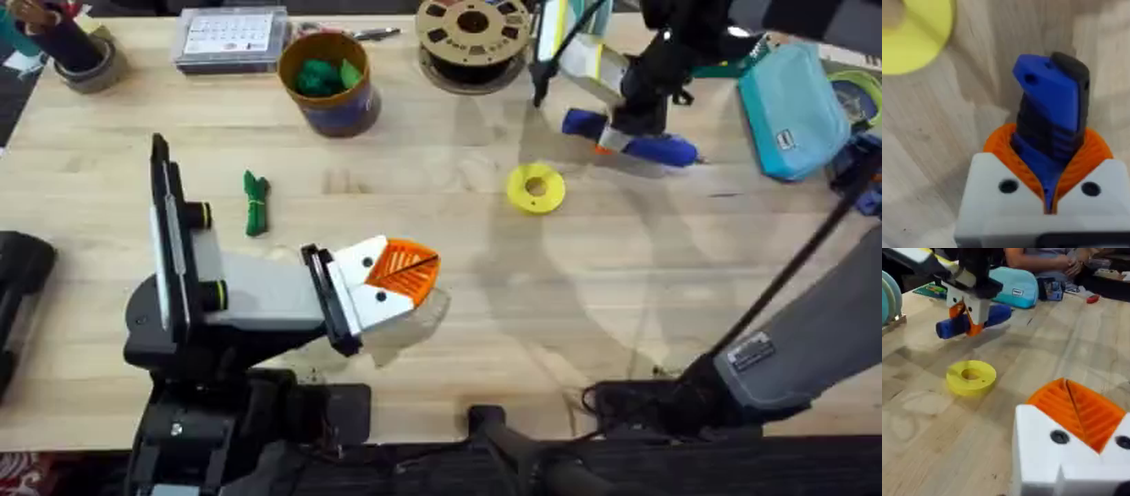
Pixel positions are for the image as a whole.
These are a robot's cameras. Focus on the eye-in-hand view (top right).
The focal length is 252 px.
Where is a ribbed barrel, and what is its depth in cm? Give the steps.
Pixel: (1049, 89)
Edge pixels: (1014, 131), (1085, 133)
Size in the image = √((1085 - 1014)² + (133 - 131)²) = 71 px
Real size ≈ 4.7 cm
Depth = focal length × real size / size in the image = 252 × 4.7 / 71 = 16.7 cm
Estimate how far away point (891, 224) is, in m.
0.275
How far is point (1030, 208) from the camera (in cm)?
11.2
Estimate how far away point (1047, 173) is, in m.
0.168
